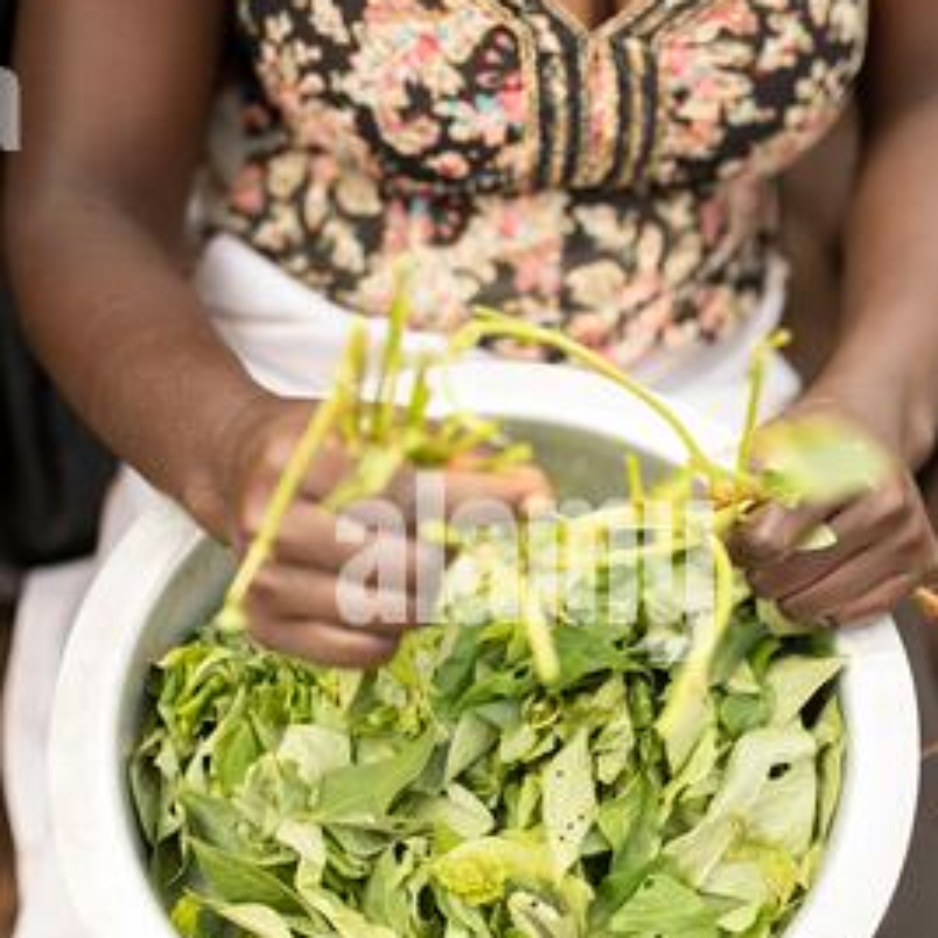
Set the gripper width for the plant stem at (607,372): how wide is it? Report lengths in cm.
0.6 cm
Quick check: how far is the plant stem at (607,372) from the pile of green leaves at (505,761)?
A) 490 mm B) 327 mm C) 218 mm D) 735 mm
C)
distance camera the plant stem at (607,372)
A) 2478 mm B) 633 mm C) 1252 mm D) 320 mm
C)
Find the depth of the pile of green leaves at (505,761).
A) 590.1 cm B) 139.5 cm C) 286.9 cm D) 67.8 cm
B)
